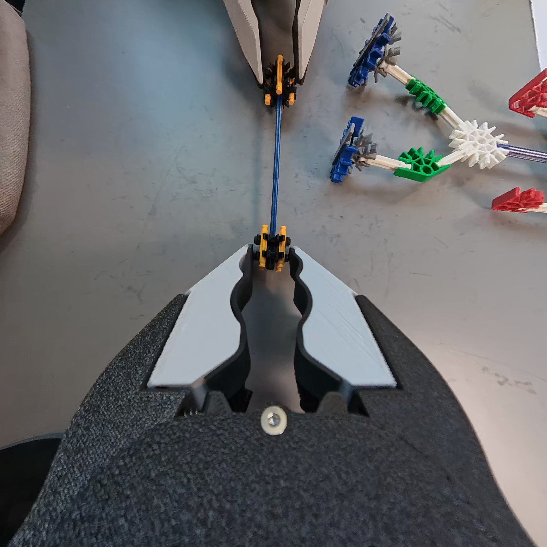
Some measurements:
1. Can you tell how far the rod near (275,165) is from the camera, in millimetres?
156
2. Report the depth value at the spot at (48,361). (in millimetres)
141
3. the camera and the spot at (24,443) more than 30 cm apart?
No
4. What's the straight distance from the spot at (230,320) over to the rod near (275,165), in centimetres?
11.8
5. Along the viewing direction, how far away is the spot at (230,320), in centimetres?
8.3
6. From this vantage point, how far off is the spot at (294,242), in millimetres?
158
